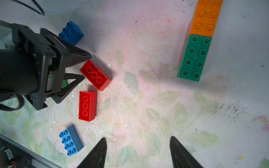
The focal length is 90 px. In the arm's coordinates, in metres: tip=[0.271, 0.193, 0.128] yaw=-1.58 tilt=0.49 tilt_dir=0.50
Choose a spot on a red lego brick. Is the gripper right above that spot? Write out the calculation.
Red lego brick: pixel (95, 74)
Going straight down, the gripper lands at: (149, 109)
Error right in the image ≈ -0.116 m
Error up in the image ≈ 0.071 m
Image right, in the arm's axes = (cos(yaw), sin(yaw)) = (cos(-1.58), sin(-1.58)) = (-0.009, -1.000)
Image up, in the arm's axes = (-sin(yaw), cos(yaw)) = (1.000, -0.009)
Move = error right × image right + error up × image up = -0.116 × (-0.009, -1.000) + 0.071 × (1.000, -0.009) = (0.072, 0.115) m
Target = tip + move = (0.271, 0.193) + (0.072, 0.115) = (0.343, 0.308) m
Length of the move = √(0.072² + 0.115²) = 0.136 m
Lined up (within 0.02 m)? 0.136 ≥ 0.02, so no
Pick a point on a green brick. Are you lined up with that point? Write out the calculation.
Green brick: pixel (195, 58)
Going straight down, the gripper lands at: (149, 109)
Error right in the image ≈ 0.074 m
Error up in the image ≈ 0.091 m
Image right, in the arm's axes = (cos(yaw), sin(yaw)) = (cos(-1.58), sin(-1.58)) = (-0.009, -1.000)
Image up, in the arm's axes = (-sin(yaw), cos(yaw)) = (1.000, -0.009)
Move = error right × image right + error up × image up = 0.074 × (-0.009, -1.000) + 0.091 × (1.000, -0.009) = (0.090, -0.075) m
Target = tip + move = (0.271, 0.193) + (0.090, -0.075) = (0.361, 0.118) m
Length of the move = √(0.090² + (-0.075)²) = 0.117 m
Lined up (within 0.02 m)? 0.117 ≥ 0.02, so no
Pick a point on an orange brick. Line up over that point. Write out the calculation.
Orange brick: pixel (207, 17)
Going straight down, the gripper lands at: (149, 109)
Error right in the image ≈ 0.088 m
Error up in the image ≈ 0.145 m
Image right, in the arm's axes = (cos(yaw), sin(yaw)) = (cos(-1.58), sin(-1.58)) = (-0.009, -1.000)
Image up, in the arm's axes = (-sin(yaw), cos(yaw)) = (1.000, -0.009)
Move = error right × image right + error up × image up = 0.088 × (-0.009, -1.000) + 0.145 × (1.000, -0.009) = (0.144, -0.089) m
Target = tip + move = (0.271, 0.193) + (0.144, -0.089) = (0.415, 0.104) m
Length of the move = √(0.144² + (-0.089)²) = 0.169 m
Lined up before moving (within 0.02 m)? 0.169 ≥ 0.02, so no
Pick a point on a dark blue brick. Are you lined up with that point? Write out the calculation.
Dark blue brick: pixel (71, 32)
Going straight down, the gripper lands at: (149, 109)
Error right in the image ≈ -0.180 m
Error up in the image ≈ 0.164 m
Image right, in the arm's axes = (cos(yaw), sin(yaw)) = (cos(-1.58), sin(-1.58)) = (-0.009, -1.000)
Image up, in the arm's axes = (-sin(yaw), cos(yaw)) = (1.000, -0.009)
Move = error right × image right + error up × image up = -0.180 × (-0.009, -1.000) + 0.164 × (1.000, -0.009) = (0.166, 0.179) m
Target = tip + move = (0.271, 0.193) + (0.166, 0.179) = (0.437, 0.372) m
Length of the move = √(0.166² + 0.179²) = 0.244 m
Lined up (within 0.02 m)? 0.244 ≥ 0.02, so no
